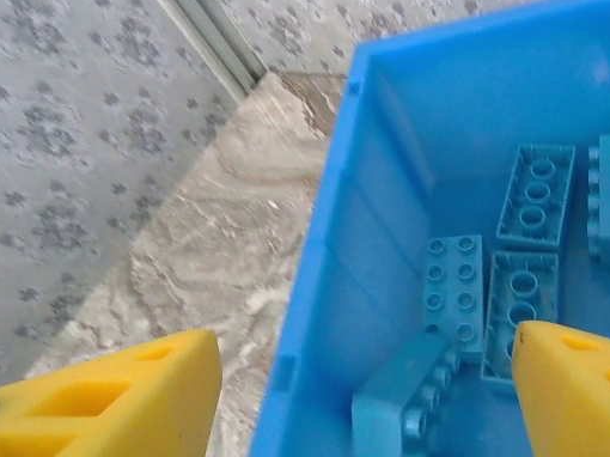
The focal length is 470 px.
**Question:** How much do I need to move up or down, in my own frame, to center the gripper on the tilted light blue brick near (x=409, y=400), in centimeters? Number only. Count down as positive.
**Answer:** 7.5

**Question:** Whether the tilted light blue brick near (x=409, y=400) is to the gripper's right. Reply YES or NO.
**Answer:** YES.

**Question:** In gripper-forward terms, how far away is the tilted light blue brick near (x=409, y=400) from the tips, in centimeters? Number only.
**Answer:** 4.7

